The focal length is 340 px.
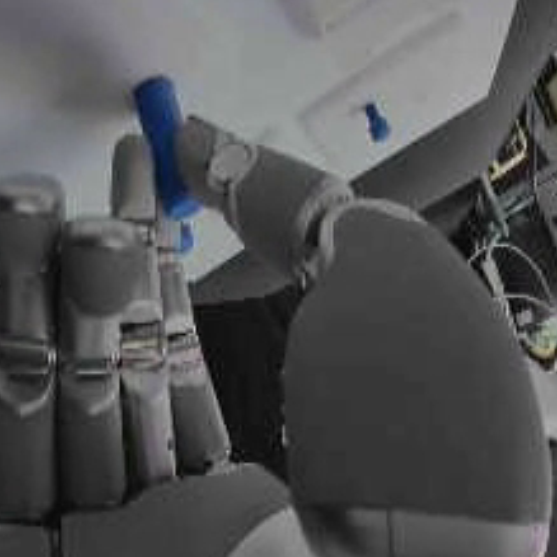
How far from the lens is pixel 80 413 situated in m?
0.07

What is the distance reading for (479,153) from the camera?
0.50 metres

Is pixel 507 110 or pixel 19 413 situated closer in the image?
pixel 19 413

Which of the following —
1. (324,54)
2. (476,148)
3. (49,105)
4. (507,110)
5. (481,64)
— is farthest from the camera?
(476,148)

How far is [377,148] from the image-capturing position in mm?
303

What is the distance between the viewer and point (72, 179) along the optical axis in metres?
0.15

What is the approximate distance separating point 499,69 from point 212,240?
30.8 centimetres

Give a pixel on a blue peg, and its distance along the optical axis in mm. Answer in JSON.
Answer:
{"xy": [161, 143], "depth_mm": 113}

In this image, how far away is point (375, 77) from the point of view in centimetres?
18.7

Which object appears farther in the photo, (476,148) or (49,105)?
(476,148)

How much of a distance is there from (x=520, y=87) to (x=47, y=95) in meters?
0.44

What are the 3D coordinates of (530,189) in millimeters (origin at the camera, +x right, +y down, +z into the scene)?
(973, -264, 1107)

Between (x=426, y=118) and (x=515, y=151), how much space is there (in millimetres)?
1932

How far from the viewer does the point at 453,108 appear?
0.29 m

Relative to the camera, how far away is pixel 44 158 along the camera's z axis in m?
0.13

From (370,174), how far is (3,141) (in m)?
0.34

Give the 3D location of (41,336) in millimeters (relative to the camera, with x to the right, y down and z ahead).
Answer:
(-56, 12, 68)

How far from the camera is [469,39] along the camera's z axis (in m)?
0.20
